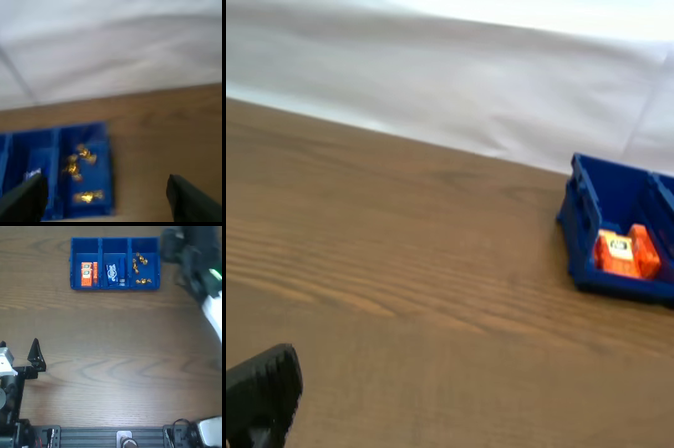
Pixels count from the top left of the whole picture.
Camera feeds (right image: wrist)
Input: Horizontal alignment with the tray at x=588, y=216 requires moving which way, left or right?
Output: Right
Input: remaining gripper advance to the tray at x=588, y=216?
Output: 28.8 centimeters
